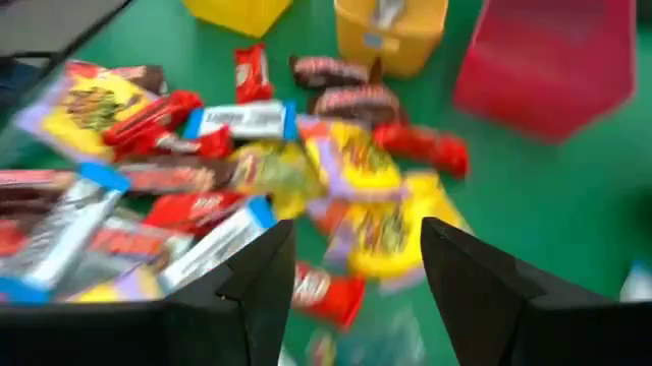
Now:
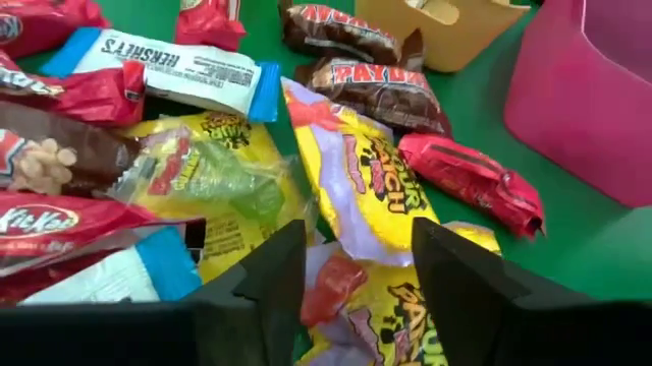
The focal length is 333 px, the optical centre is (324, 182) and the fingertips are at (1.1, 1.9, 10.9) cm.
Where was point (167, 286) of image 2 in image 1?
[264, 219]
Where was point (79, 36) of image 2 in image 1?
[194, 115]
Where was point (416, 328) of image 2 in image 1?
[377, 226]
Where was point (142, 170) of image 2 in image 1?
[239, 175]
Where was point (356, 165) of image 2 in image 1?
[340, 152]
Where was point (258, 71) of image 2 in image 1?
[284, 112]
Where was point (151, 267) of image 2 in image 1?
[256, 213]
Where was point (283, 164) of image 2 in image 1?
[303, 159]
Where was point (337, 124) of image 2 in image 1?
[328, 134]
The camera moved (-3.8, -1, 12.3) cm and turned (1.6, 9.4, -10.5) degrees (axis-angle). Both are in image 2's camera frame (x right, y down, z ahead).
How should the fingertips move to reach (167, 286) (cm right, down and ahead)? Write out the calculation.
Match in image 1: (264, 219)
Lens distortion: small
With the camera's turn undone = (264, 219) rotated by (-1.6, -9.4, 10.5) degrees = (198, 213)
Shift in y = 213 - 286 = -73 px
Pixels from centre = 213 - 182 = 31 px
Depth = (focal length * move down - pixels from centre * move ahead) / shift = (333 * (-1) - 31 * 12.3) / (-73) = (-333 - 381.3) / (-73) = -714.3 / (-73) = 9.8 cm
Right of the camera = (x - centre x) * depth / focal length = (167 - 324) * 9.8 / 333 = -4.6 cm
Down from the camera = (y - centre y) * depth / focal length = (286 - 182) * 9.8 / 333 = 3.1 cm
From the fingertips = (right, down, depth) - fingertips = (-4.6, 3.1, 9.8) - (1.1, 1.9, 10.9) = (-5.7, 1.2, -1.1) cm
Would the fingertips close on that exact spot? no
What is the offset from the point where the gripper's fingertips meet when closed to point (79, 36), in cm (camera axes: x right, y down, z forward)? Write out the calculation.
Match in image 1: (194, 115)
Lens distortion: small
With the camera's turn undone = (194, 115) rotated by (-1.6, -9.4, 10.5) degrees = (143, 90)
Shift in x = 143 - 79 = 64 px
Pixels from centre = 143 - 324 = -181 px
Depth = (focal length * move right - pixels from centre * move ahead) / shift = (333 * (-3.8) - (-181) * 12.3) / 64 = (-1265.4 - (-2226.3)) / 64 = 960.9 / 64 = 15.0 cm
Right of the camera ~ -11.2 cm
Down from the camera ~ -6.7 cm
From the fingertips = (right, down, depth) - fingertips = (-11.2, -6.7, 15.0) - (1.1, 1.9, 10.9) = (-12.3, -8.6, 4.1) cm
Would the fingertips close on that exact spot? no
